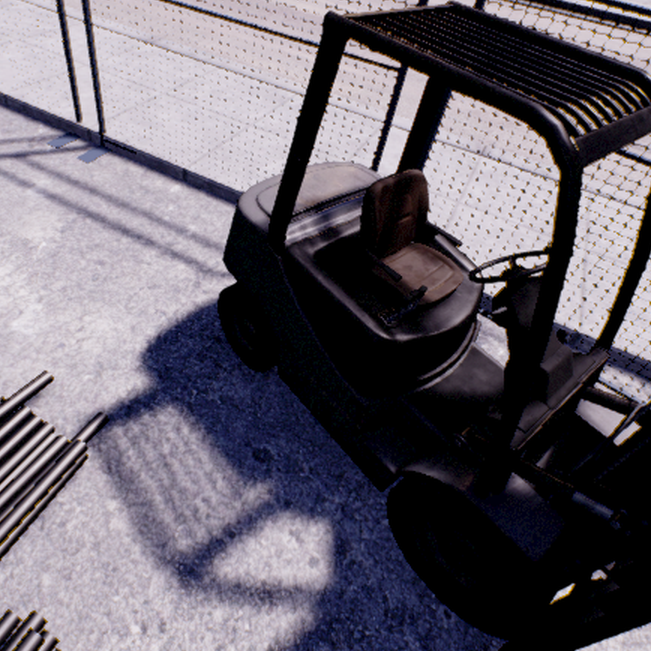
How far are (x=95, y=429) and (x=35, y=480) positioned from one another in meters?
0.38

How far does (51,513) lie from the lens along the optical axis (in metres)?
2.45

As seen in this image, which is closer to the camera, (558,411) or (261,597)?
(558,411)

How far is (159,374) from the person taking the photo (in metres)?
3.12

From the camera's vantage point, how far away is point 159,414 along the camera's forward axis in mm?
2931

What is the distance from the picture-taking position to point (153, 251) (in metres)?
3.87

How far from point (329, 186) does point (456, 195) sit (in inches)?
106

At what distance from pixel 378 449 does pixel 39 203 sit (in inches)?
142

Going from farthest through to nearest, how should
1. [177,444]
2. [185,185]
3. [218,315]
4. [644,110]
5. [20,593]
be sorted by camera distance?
[185,185]
[218,315]
[177,444]
[20,593]
[644,110]

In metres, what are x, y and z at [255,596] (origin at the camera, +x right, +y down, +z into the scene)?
(-0.35, 1.30, 2.44)

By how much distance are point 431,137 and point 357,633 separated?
3017 mm

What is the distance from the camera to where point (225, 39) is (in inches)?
312

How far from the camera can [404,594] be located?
2600 mm

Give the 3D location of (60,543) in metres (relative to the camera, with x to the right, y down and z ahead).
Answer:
(-1.32, 1.08, 2.37)

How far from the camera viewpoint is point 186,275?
12.3 ft

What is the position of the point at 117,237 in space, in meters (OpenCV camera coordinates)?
(-1.78, -0.75, 3.89)

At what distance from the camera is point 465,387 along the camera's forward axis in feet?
8.77

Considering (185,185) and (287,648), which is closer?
(287,648)

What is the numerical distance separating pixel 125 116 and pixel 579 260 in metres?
4.91

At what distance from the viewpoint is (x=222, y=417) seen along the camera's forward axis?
3.01 metres

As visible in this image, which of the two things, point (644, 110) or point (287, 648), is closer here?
point (644, 110)

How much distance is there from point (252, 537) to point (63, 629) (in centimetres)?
93

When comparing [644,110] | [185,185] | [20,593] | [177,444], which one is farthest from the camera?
[185,185]
